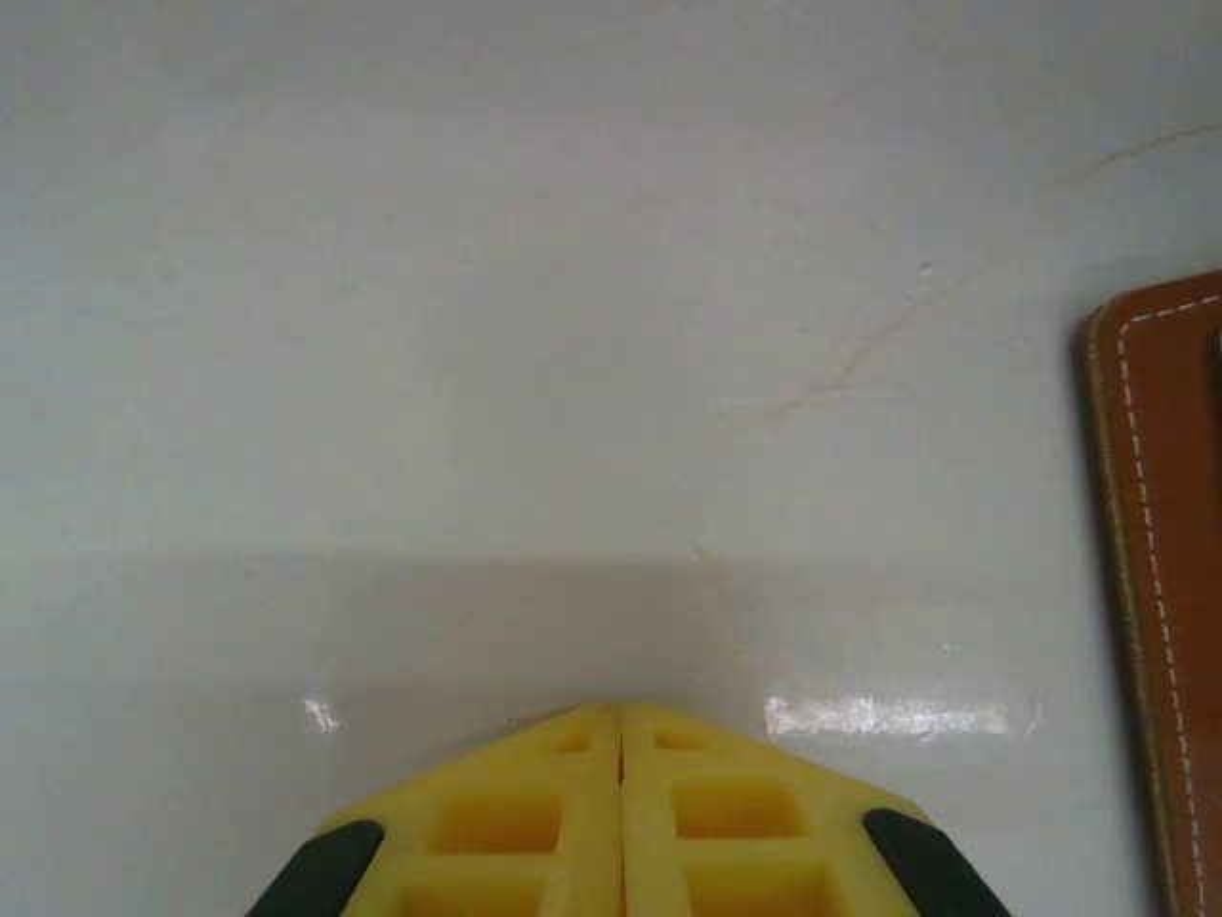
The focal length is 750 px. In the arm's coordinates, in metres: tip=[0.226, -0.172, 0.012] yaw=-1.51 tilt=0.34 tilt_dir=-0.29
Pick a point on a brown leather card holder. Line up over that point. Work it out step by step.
Brown leather card holder: at (1152, 342)
Where the gripper would land: (624, 737)
Error right in the picture ≈ 0.060 m
Error up in the picture ≈ 0.048 m
Picture right, in the arm's axes = (cos(yaw), sin(yaw)) = (cos(-1.51), sin(-1.51)) = (0.061, -0.998)
Picture up, in the arm's axes = (-sin(yaw), cos(yaw)) = (0.998, 0.061)
Move = error right × picture right + error up × picture up = 0.060 × (0.061, -0.998) + 0.048 × (0.998, 0.061) = (0.052, -0.057) m
New position = tip + move = (0.226, -0.172) + (0.052, -0.057) = (0.278, -0.229) m
Length of the move = √(0.052² + (-0.057)²) = 0.077 m
Already lined up (within 0.02 m)? 0.077 ≥ 0.02, so no
